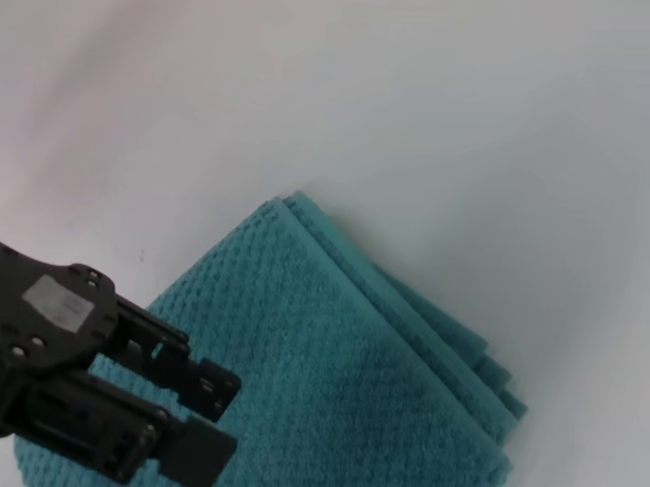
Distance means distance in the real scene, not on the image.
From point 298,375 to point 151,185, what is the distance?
132 mm

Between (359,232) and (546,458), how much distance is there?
140 millimetres

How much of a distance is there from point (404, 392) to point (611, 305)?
11.0cm

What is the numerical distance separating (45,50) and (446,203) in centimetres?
24.3

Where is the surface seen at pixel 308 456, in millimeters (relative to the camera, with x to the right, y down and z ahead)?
(0, 102, 294)

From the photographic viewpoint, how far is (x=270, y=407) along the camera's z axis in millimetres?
302

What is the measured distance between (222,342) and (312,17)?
0.601 ft

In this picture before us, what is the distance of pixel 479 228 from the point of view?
32.3 centimetres

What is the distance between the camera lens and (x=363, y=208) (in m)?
0.332

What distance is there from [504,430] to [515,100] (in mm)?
167

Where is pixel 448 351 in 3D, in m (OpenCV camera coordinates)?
(0.066, 0.054, 0.300)

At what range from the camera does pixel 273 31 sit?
35.2 centimetres

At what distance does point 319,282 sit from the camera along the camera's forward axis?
0.310 m

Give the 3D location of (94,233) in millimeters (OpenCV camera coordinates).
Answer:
(-116, -2, 343)

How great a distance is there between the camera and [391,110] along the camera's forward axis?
340mm

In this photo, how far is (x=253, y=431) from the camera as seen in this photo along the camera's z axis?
300 mm

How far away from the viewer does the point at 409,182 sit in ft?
1.089

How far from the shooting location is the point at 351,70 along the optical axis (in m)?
0.345
